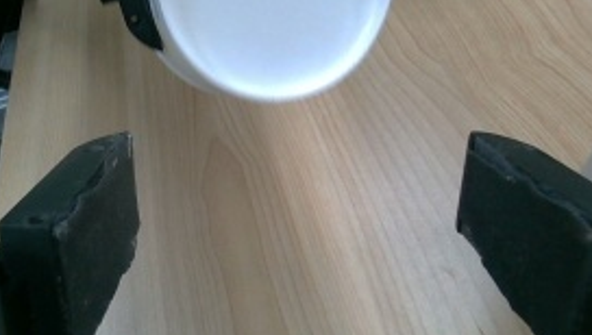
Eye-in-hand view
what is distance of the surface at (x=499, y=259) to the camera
Roughly 8.9 cm.
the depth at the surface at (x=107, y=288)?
8.3 cm.
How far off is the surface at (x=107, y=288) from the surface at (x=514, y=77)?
Around 23.5 cm, point to point.
